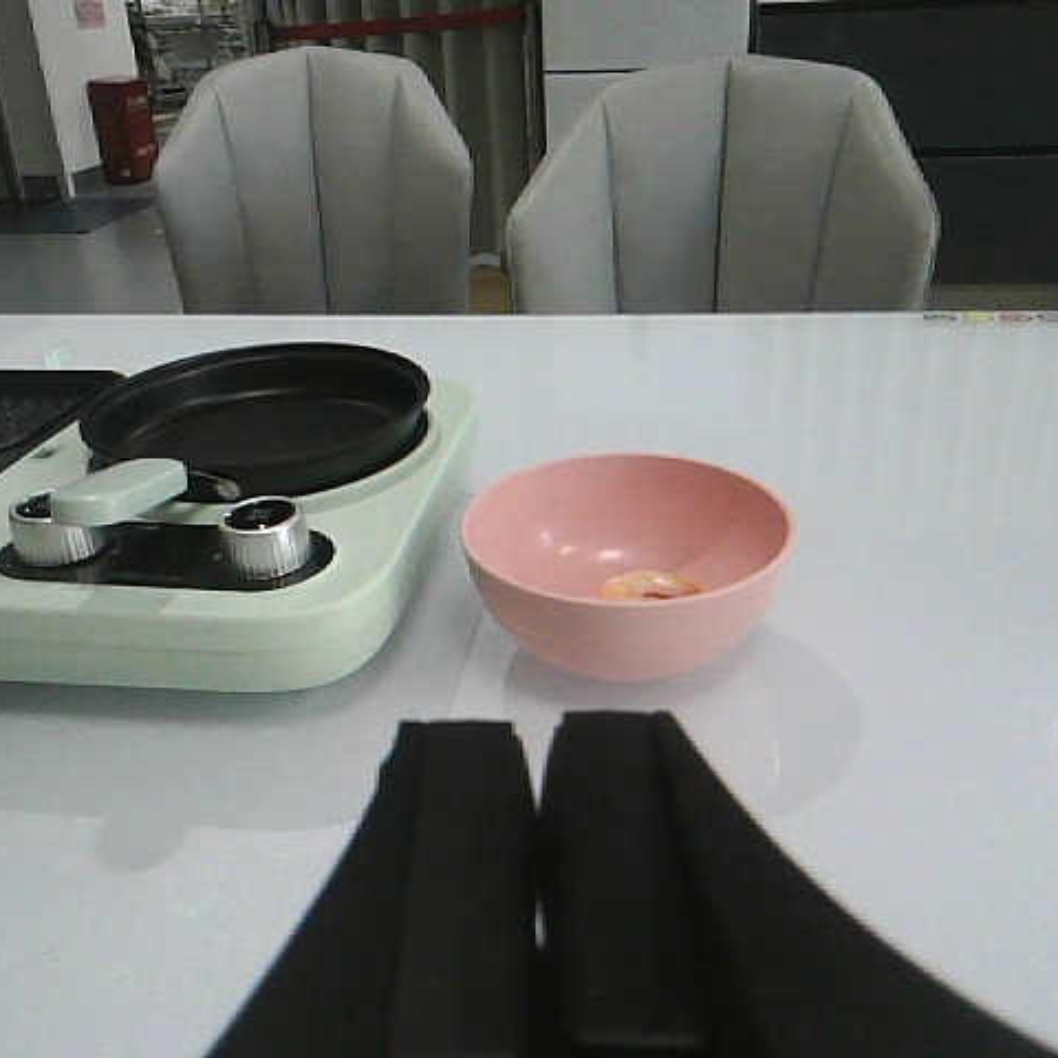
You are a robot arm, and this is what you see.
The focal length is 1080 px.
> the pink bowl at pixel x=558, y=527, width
4.5 inches
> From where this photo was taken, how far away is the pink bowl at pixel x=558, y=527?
Somewhere near 19.0 inches.
